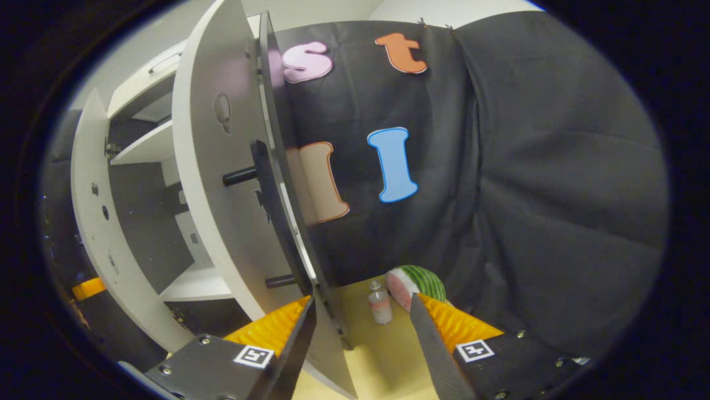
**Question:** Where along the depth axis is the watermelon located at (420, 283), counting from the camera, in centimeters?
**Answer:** 57.9 cm

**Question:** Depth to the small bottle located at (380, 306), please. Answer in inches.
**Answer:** 22.0 in

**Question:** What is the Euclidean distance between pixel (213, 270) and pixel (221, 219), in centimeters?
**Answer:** 62.8 cm

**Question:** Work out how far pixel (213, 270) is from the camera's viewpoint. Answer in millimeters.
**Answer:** 546 mm

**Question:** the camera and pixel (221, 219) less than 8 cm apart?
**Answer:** Nope

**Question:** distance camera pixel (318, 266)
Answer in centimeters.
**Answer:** 38.4 cm

